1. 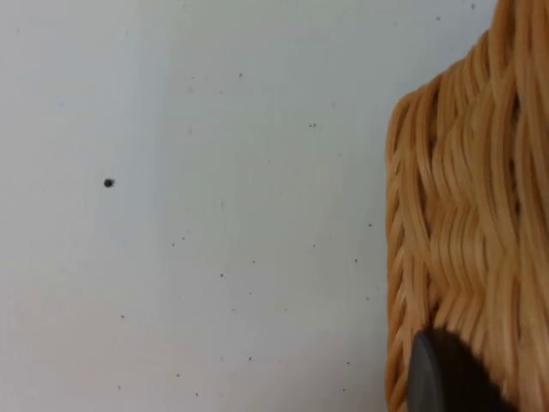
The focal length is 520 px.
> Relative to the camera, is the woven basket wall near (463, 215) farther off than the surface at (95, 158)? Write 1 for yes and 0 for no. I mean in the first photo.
0
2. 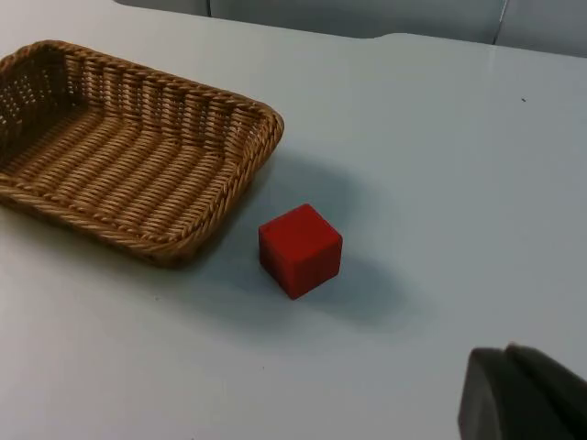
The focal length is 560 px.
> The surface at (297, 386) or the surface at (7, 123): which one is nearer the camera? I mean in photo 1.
The surface at (7, 123)
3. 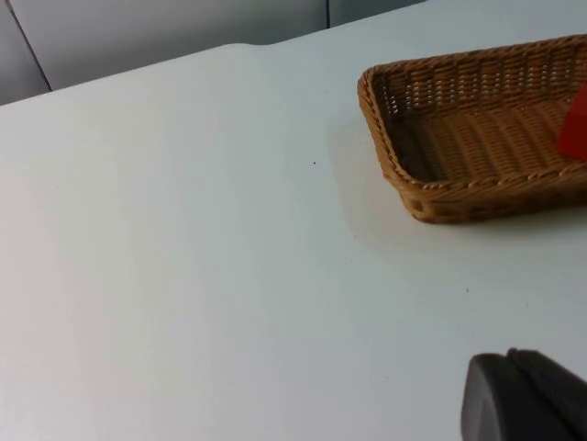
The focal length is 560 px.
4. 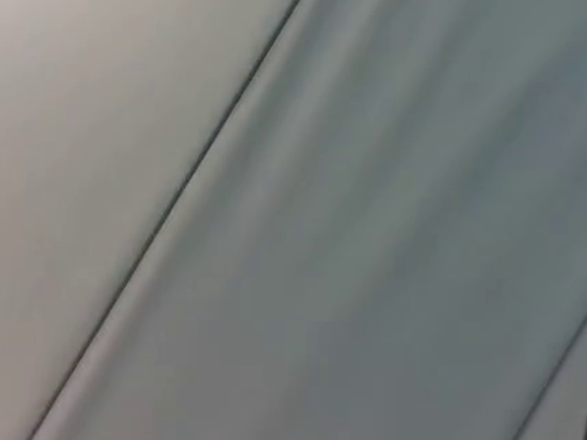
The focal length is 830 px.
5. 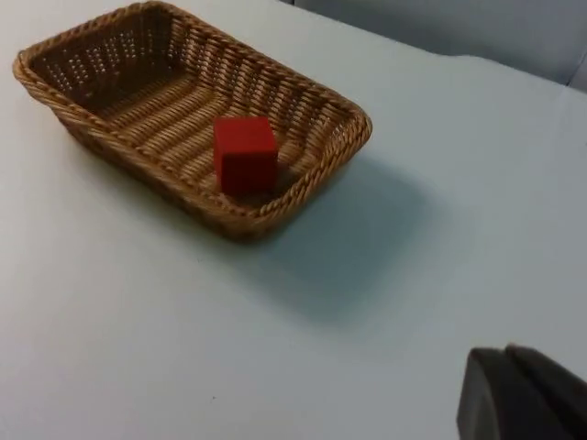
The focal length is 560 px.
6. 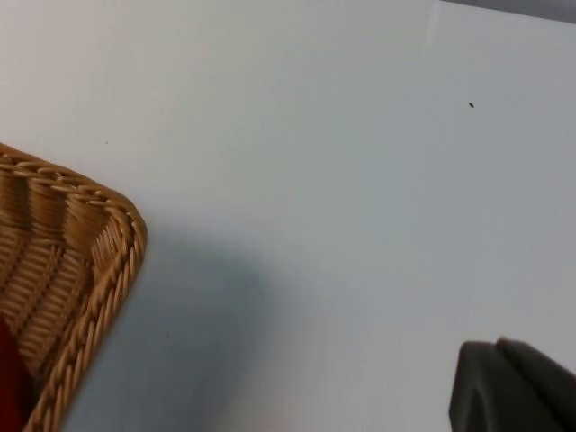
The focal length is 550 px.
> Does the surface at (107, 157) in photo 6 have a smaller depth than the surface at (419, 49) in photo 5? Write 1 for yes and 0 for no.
1
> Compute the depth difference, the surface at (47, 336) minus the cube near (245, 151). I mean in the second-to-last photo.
-7.2 cm
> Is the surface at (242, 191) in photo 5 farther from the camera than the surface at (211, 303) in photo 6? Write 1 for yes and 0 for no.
1
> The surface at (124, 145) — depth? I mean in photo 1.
14.7 cm
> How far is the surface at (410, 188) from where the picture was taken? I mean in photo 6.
44.2 cm
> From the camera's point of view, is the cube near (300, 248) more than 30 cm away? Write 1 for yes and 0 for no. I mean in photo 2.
1
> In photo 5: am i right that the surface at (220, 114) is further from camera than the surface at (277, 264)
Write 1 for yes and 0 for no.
1
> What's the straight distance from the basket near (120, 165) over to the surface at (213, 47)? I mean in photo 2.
25.3 cm
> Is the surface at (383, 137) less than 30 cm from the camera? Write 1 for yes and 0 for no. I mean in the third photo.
0
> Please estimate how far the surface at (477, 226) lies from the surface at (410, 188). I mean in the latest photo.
5.9 cm
